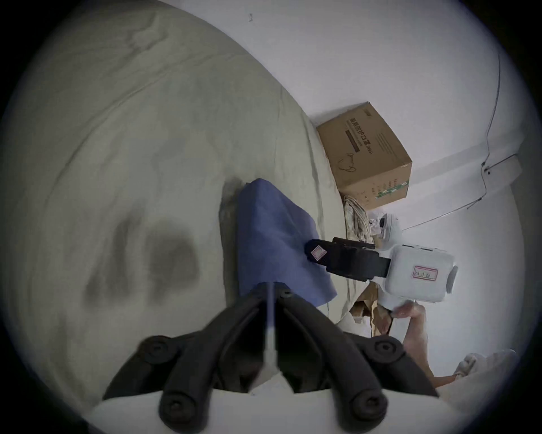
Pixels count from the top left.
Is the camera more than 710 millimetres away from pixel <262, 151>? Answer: No.
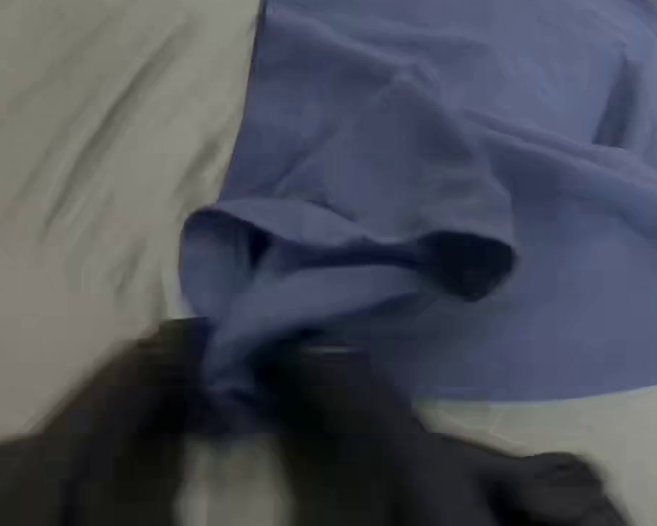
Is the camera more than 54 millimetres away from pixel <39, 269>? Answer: Yes.
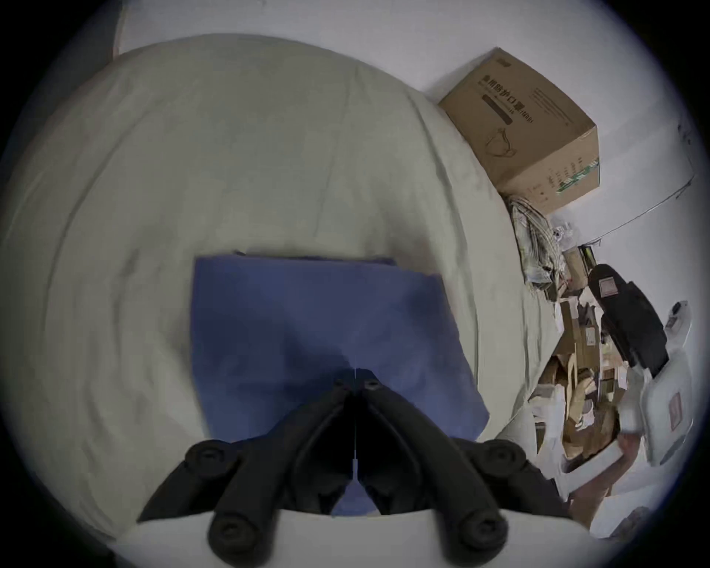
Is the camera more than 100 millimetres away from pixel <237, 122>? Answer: Yes.
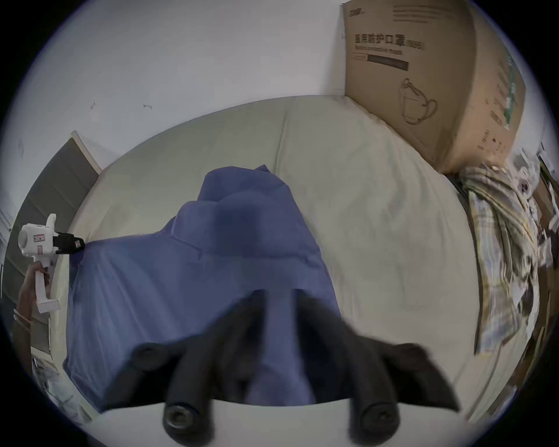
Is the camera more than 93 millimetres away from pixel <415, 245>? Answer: Yes.
